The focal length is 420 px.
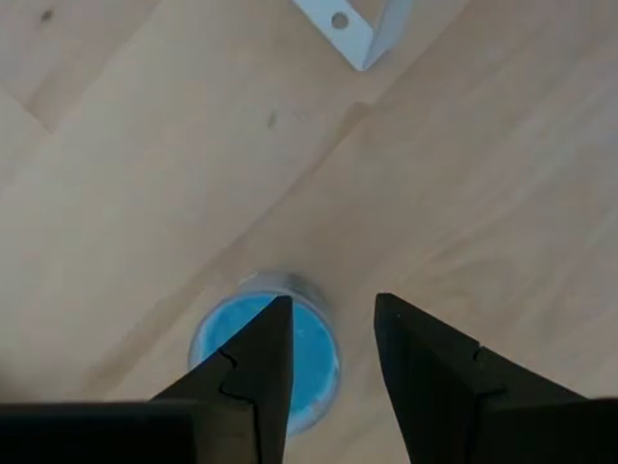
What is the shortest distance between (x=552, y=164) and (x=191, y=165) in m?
0.149

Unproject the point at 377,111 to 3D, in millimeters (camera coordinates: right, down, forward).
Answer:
(28, -49, 171)

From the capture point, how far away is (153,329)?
0.598 ft

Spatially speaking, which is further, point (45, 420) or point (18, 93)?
point (18, 93)

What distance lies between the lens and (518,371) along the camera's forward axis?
66 mm

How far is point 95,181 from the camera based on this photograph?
17.5 cm

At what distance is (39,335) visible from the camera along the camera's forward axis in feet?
0.601

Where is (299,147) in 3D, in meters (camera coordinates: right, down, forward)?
(-0.004, -0.035, 0.173)

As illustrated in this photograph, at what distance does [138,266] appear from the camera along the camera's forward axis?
0.179 metres

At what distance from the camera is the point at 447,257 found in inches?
6.98

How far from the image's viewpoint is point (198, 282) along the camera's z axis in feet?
0.590

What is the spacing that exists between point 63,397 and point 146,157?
0.117 meters

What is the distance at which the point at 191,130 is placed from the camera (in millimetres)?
172

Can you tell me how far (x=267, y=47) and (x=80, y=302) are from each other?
0.449 ft

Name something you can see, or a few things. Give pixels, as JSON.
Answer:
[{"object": "small blue candle", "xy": [316, 361]}]

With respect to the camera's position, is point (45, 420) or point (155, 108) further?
point (155, 108)

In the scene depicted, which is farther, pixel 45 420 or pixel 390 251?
pixel 390 251

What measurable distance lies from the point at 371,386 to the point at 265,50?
14.9cm
